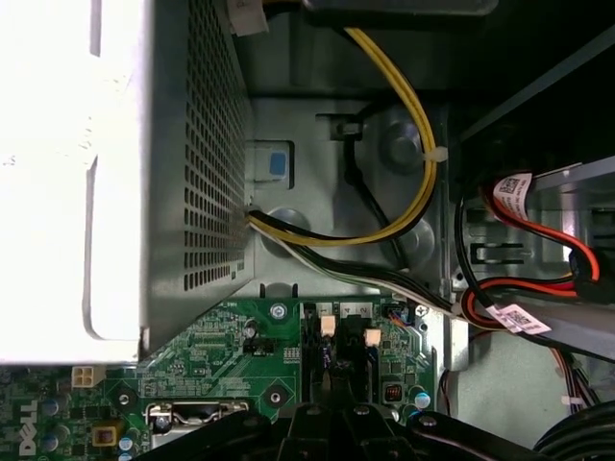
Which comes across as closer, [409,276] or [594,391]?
[594,391]

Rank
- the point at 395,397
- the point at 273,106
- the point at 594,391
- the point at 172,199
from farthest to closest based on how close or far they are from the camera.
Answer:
the point at 273,106 > the point at 395,397 > the point at 594,391 > the point at 172,199

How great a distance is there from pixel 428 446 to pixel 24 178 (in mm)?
102

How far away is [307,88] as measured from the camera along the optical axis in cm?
19.8

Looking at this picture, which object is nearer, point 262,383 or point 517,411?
point 262,383

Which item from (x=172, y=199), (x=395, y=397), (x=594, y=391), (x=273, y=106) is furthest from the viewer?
(x=273, y=106)

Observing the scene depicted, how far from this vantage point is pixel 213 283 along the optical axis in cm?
10.0

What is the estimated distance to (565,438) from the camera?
146mm

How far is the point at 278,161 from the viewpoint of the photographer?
8.18 inches

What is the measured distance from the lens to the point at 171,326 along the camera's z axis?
0.063 metres

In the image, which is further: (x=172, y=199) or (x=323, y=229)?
(x=323, y=229)

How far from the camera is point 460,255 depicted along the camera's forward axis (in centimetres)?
14.1

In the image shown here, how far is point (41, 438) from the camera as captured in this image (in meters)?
0.186

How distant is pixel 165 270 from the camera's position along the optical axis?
0.197ft

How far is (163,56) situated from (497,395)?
23.4 centimetres

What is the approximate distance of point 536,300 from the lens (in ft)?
0.457

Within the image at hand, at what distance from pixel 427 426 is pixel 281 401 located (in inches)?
4.26

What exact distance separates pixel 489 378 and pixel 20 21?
0.242 meters

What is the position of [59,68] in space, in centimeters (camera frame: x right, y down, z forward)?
(-3.5, -2.3, 5.3)

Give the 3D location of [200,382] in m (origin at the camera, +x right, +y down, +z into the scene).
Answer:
(-0.053, 0.074, 0.191)

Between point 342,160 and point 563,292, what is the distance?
121 mm

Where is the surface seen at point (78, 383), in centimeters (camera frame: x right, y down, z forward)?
(-10.8, 7.0, 17.8)

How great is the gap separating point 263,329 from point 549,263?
0.158 m
